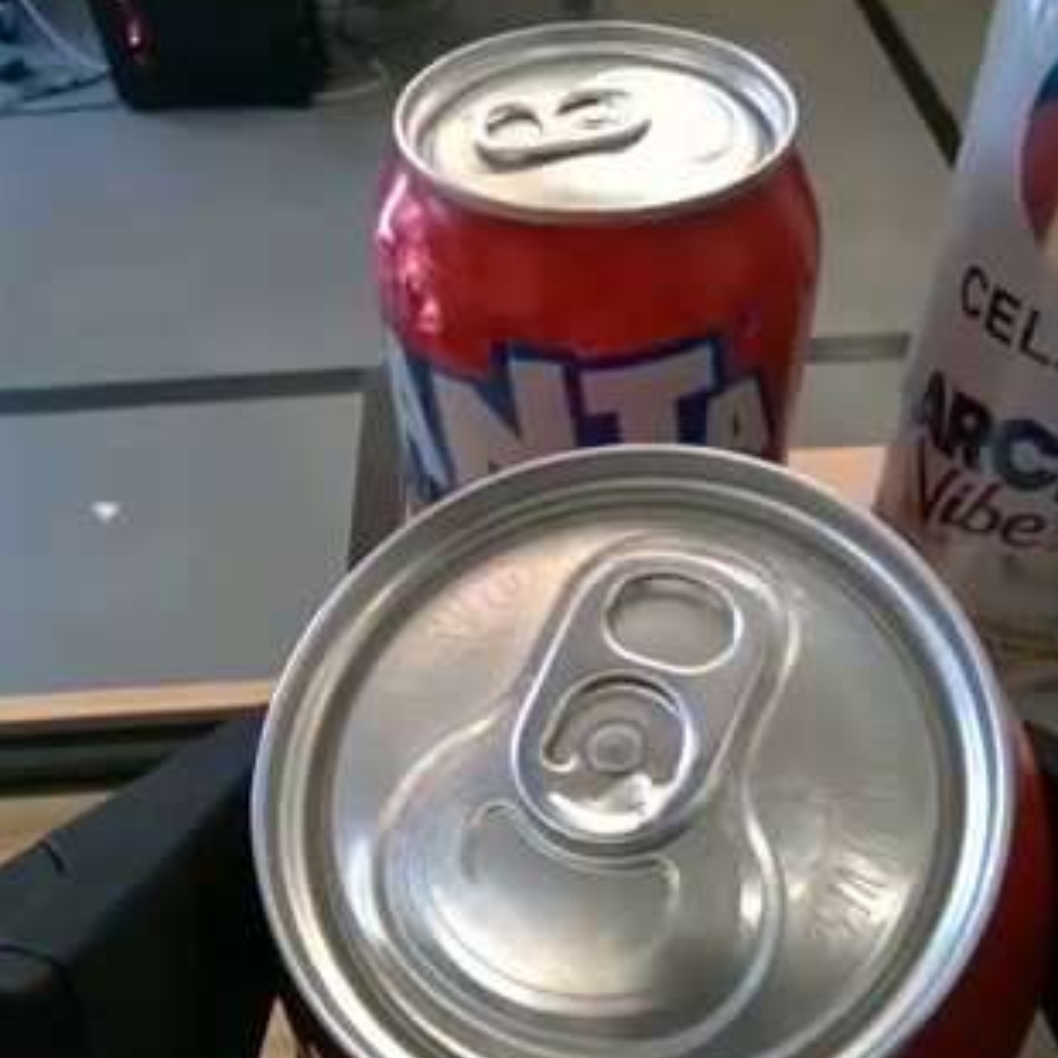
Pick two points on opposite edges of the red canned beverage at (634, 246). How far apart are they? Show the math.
Actual size ≈ 6.0 cm
Endpoints: (381, 280), (817, 222)
Size in the image = √((817 - 381)² + (280 - 222)²) = 440 px
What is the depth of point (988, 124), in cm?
14.6
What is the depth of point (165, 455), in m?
1.872
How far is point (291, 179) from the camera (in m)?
2.489
